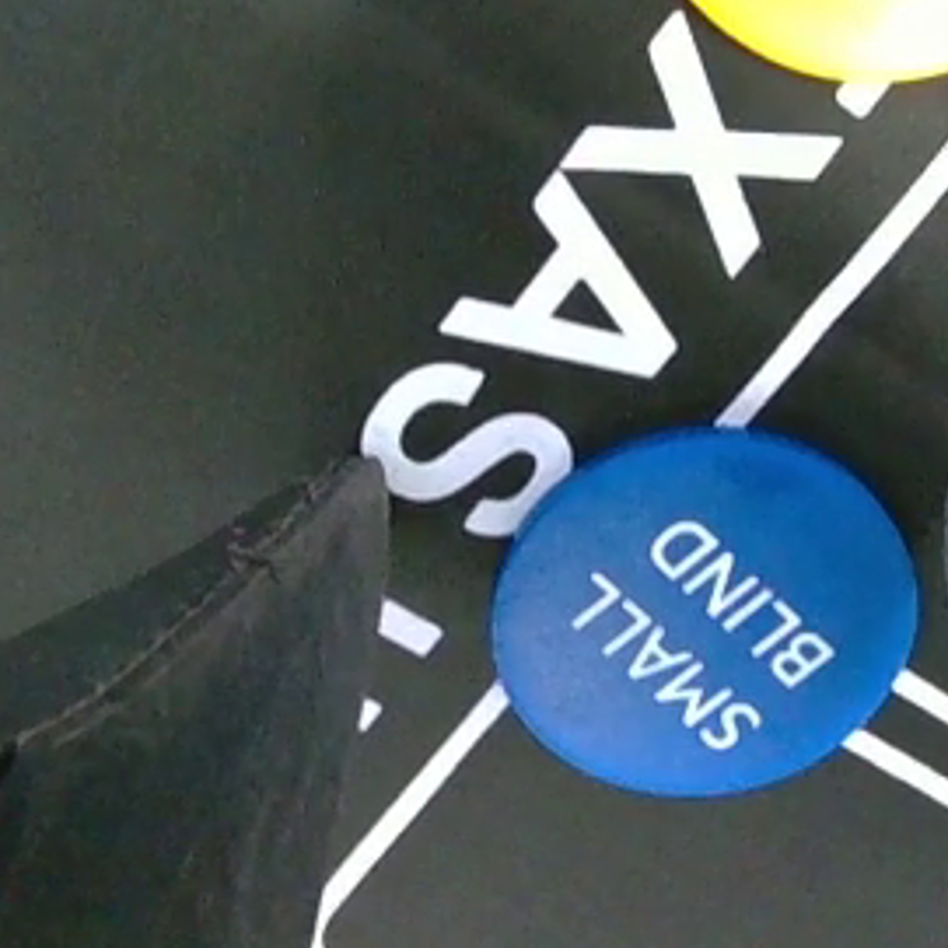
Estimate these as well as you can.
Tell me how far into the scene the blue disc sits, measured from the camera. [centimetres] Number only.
15.6
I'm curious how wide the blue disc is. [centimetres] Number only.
4.9
